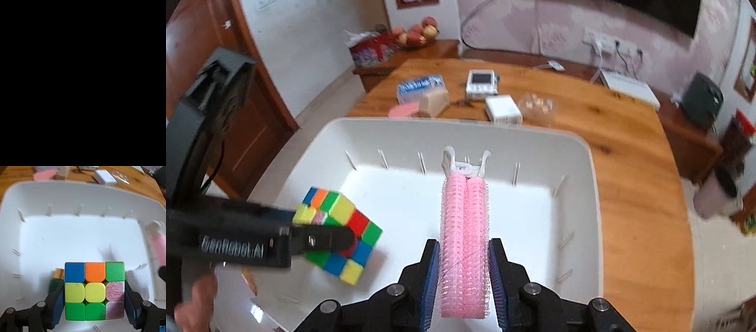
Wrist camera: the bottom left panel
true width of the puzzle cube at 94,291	1.8 cm
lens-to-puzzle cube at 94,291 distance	9.2 cm
